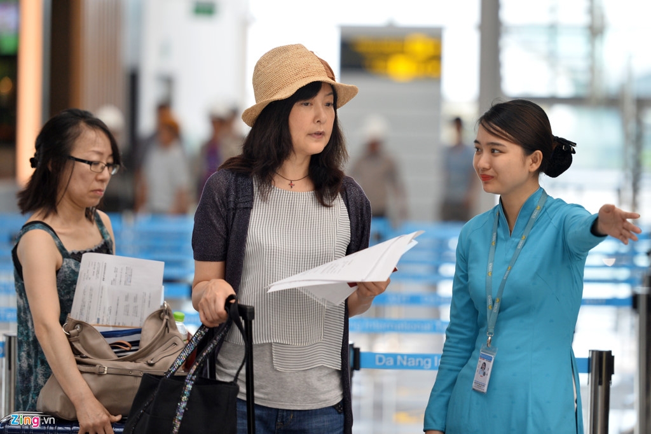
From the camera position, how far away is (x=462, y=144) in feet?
72.0

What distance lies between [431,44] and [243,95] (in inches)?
444

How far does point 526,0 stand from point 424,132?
1115cm

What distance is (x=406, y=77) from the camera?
2939cm

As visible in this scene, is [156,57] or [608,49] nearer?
[608,49]

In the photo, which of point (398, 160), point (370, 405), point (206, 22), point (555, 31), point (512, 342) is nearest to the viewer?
point (512, 342)

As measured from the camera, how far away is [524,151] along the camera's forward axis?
4.11 m

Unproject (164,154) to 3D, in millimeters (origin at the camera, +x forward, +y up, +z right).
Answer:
(20359, 847, -2171)

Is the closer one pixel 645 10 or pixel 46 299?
pixel 46 299

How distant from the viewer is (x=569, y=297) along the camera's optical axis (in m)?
4.00

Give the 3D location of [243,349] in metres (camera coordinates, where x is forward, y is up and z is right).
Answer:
(4.03, -0.35, -0.22)

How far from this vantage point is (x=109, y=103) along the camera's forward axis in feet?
99.7

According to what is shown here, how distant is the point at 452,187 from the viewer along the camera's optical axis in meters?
22.7

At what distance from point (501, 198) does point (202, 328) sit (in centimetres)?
99

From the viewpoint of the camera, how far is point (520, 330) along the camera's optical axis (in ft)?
13.1

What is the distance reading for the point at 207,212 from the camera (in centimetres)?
408

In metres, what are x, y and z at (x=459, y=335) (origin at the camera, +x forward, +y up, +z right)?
(4.29, -0.34, 0.38)

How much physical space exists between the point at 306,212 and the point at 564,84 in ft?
46.5

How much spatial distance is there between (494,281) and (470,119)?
28.3 m

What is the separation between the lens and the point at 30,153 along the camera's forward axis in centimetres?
2567

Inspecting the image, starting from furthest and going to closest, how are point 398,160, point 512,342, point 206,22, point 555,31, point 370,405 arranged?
point 206,22 → point 398,160 → point 555,31 → point 370,405 → point 512,342

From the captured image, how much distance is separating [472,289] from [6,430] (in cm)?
137

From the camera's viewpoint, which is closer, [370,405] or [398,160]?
[370,405]
